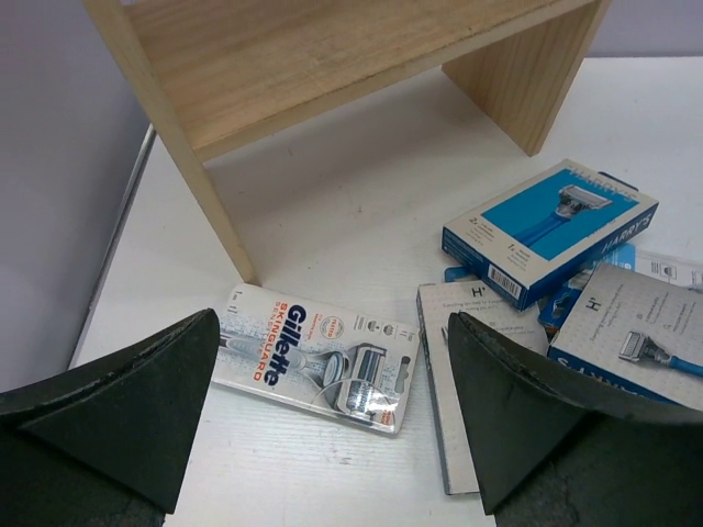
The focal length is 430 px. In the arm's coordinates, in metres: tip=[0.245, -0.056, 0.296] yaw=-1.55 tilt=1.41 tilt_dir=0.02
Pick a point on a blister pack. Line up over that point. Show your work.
Blister pack: pixel (319, 357)
Going straight down, the gripper lands at: (357, 441)
Offset right in the picture ≈ -0.036 m
Offset up in the picture ≈ 0.073 m
Picture right, in the arm's axes = (cos(yaw), sin(yaw)) = (cos(-1.55), sin(-1.55)) = (0.021, -1.000)
Picture up, in the arm's axes = (-sin(yaw), cos(yaw)) = (1.000, 0.021)
Move = offset right × picture right + offset up × picture up = -0.036 × (0.021, -1.000) + 0.073 × (1.000, 0.021) = (0.072, 0.038) m
Target = tip + move = (0.245, -0.056) + (0.072, 0.038) = (0.317, -0.018) m
Length of the move = √(0.072² + 0.038²) = 0.081 m
Already lined up (within 0.02 m)? 0.081 ≥ 0.02, so no
